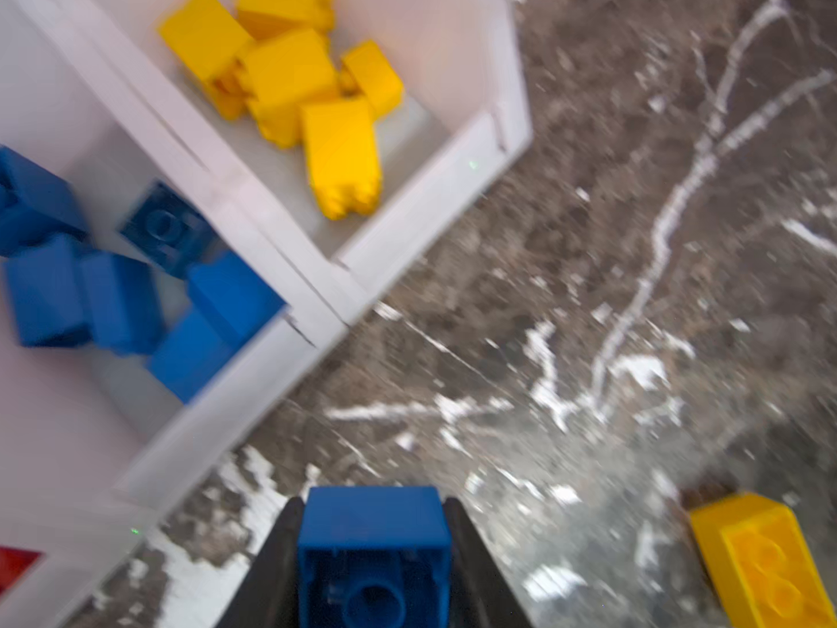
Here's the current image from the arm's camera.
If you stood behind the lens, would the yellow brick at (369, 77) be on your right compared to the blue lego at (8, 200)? yes
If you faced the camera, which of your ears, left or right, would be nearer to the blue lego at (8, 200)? right
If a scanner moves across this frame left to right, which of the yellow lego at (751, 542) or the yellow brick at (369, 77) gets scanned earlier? the yellow brick
